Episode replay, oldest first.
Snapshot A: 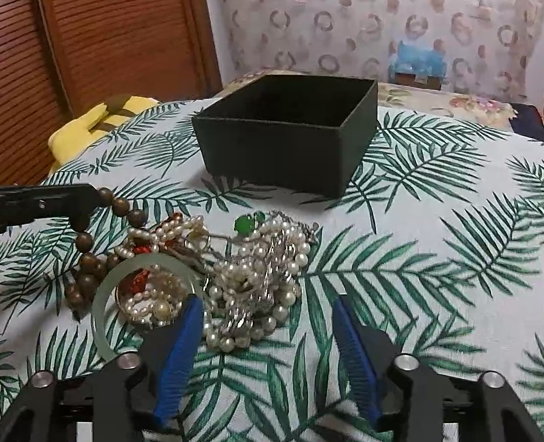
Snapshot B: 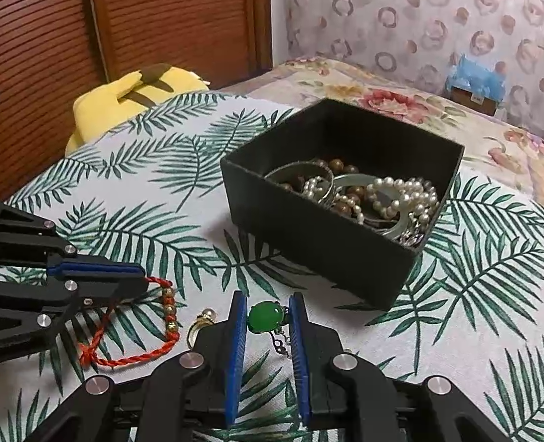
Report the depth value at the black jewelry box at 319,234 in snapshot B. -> 16.4 cm
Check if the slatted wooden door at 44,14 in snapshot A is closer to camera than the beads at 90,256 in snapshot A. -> No
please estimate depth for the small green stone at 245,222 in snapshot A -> 19.8 cm
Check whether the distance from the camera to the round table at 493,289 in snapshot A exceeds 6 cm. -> Yes
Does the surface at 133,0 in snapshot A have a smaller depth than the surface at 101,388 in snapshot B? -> No
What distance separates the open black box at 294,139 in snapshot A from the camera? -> 20.6 cm
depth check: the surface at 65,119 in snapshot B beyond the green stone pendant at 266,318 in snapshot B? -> Yes
